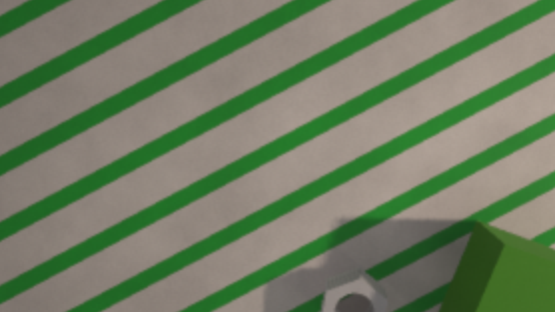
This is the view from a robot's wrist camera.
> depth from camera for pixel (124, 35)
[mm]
About 204 millimetres
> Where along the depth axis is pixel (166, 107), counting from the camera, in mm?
About 206 millimetres
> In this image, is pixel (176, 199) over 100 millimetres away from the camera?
Yes
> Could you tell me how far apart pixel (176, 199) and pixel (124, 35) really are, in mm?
About 68 millimetres
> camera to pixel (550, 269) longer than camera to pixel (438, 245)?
No
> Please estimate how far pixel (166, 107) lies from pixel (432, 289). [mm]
About 137 millimetres
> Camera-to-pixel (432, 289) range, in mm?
About 203 millimetres
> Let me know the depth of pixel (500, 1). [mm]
About 184 millimetres
